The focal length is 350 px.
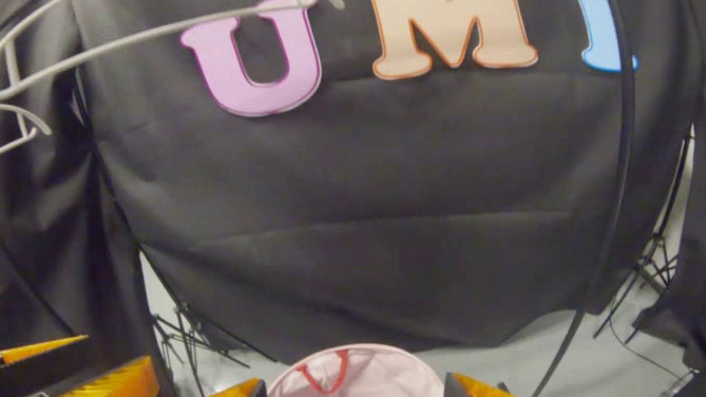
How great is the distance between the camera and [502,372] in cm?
92.2

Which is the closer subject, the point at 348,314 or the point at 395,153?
the point at 395,153

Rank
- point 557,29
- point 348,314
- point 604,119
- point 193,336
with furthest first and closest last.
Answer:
point 193,336 > point 348,314 > point 604,119 > point 557,29

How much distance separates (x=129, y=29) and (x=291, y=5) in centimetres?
42.6

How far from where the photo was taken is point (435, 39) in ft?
1.907

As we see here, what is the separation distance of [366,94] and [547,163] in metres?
0.427

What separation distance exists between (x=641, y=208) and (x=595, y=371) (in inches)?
27.55

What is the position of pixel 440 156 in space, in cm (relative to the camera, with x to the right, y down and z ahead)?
(18.2, -10.2, 68.9)

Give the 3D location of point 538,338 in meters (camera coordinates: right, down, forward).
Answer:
(0.698, 0.559, 1.015)

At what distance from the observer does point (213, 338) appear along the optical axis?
41.15 inches

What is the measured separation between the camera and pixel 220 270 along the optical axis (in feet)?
2.757

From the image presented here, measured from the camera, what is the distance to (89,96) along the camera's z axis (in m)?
0.654

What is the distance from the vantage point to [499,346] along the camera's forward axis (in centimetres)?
101.5

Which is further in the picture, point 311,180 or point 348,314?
point 348,314

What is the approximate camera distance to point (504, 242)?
2.504ft

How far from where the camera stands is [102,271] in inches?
27.42

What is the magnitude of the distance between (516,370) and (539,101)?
3.146 ft
